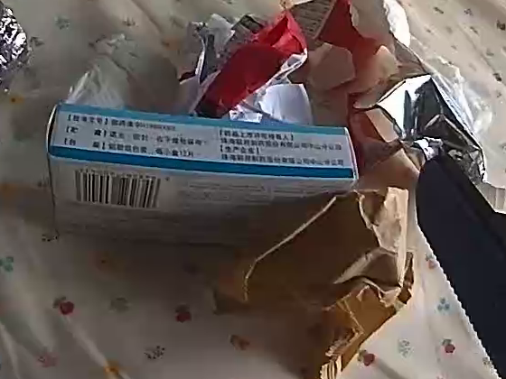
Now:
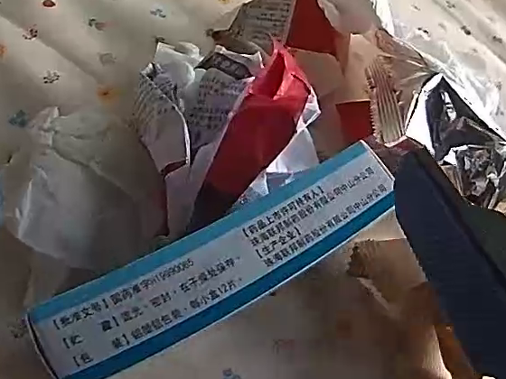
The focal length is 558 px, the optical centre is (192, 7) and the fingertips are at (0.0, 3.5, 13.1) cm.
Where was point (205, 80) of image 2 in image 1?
[234, 35]
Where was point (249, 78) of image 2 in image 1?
[260, 32]
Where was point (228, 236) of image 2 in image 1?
[206, 128]
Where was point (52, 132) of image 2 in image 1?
[114, 46]
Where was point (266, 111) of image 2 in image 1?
[260, 50]
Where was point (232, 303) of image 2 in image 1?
[185, 164]
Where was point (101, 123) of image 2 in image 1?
[152, 51]
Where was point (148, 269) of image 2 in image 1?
[140, 118]
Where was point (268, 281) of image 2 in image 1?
[219, 167]
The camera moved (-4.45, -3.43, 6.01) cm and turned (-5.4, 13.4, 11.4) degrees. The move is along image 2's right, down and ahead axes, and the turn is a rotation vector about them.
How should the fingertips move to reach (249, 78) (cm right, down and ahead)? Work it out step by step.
Match in image 1: (260, 32)
Lens distortion: small
Without the rotation = (260, 32) rotated by (5.4, -13.4, -11.4) degrees = (128, -21)
Shift in x = 128 − 249 = -121 px
Pixels from centre = 128 − 192 = -64 px
Depth = (focal length × move right − pixels from centre × move ahead) ÷ shift = (558 × (-4.45) − (-64) × 6.01) ÷ (-121) = (-2483.1 − (-384.64)) ÷ (-121) = -2098.46 ÷ (-121) = 17.3 cm
Right of the camera = (x − centre x) × depth ÷ focal length = (249 − 192) × 17.3 ÷ 558 = 1.8 cm
Down from the camera = (y − centre y) × depth ÷ focal length = (78 − 7) × 17.3 ÷ 558 = 2.2 cm
From the fingertips = (right, down, depth) − fingertips = (1.8, 2.2, 17.3) − (0.0, 3.5, 13.1) = (1.8, -1.3, 4.2) cm
Would closing now pinch that exact spot? no
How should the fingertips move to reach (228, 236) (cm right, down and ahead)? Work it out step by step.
Match in image 1: (206, 128)
Lens distortion: too large to triangulate
Estimated depth ≈ 12.7 cm
Right of the camera ≈ 0.9 cm
Down from the camera ≈ 5.6 cm
From the fingertips = (right, down, depth) − fingertips = (0.9, 5.6, 12.7) − (0.0, 3.5, 13.1) = (0.9, 2.1, -0.4) cm
Would closing now pinch that exact spot? no
